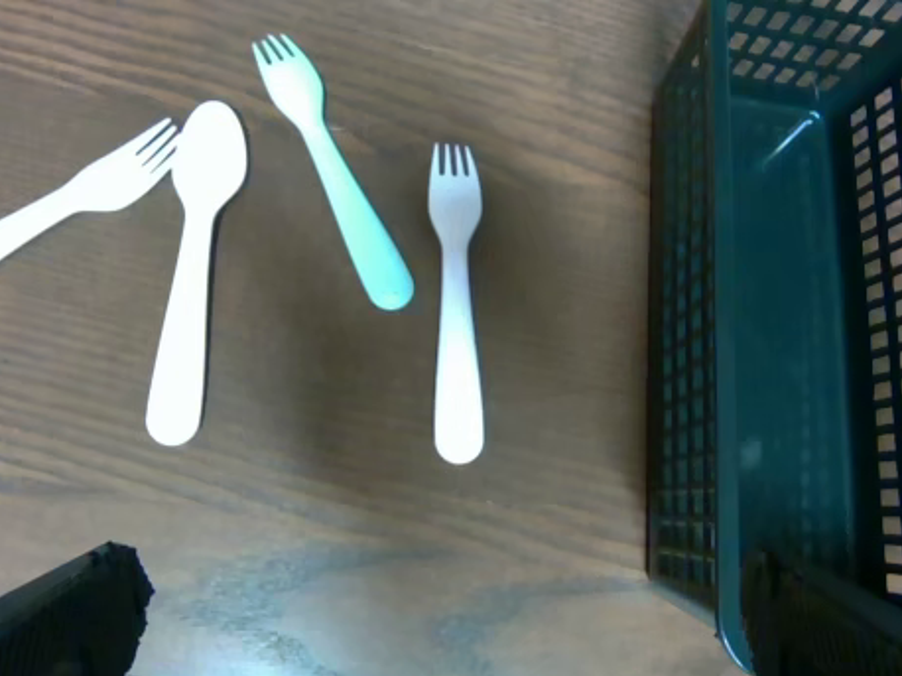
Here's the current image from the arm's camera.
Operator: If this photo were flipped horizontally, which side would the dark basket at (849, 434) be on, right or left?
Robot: left
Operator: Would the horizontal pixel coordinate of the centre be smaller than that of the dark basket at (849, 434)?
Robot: yes
